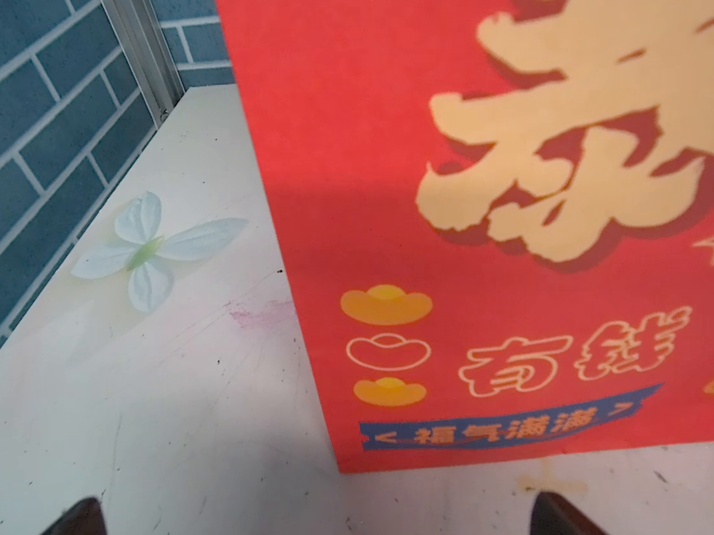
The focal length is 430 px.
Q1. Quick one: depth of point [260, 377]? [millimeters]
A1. The depth is 207 mm.

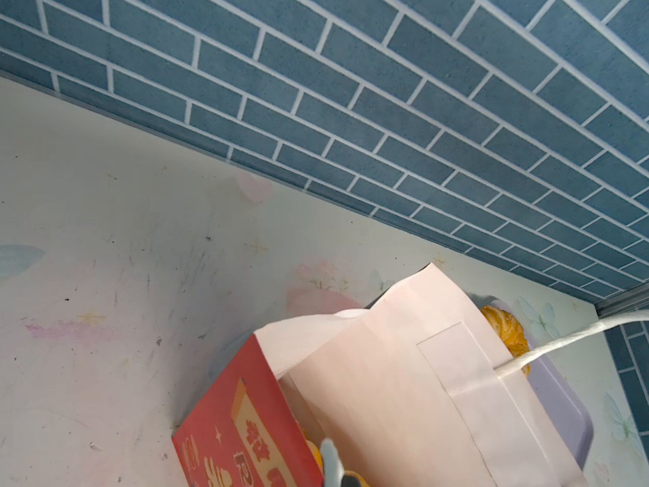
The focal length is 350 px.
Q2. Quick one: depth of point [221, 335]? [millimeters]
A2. The depth is 404 mm.

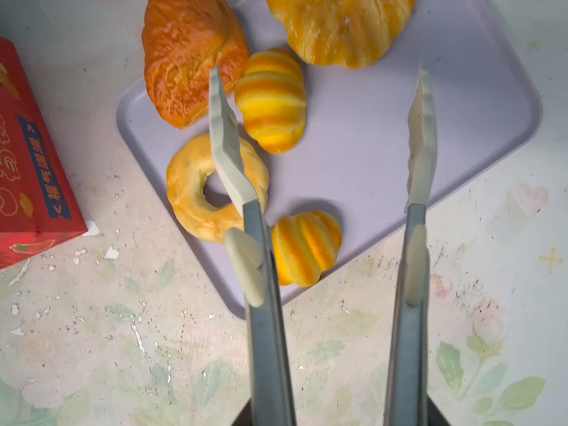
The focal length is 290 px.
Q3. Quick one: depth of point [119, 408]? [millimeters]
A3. The depth is 360 mm.

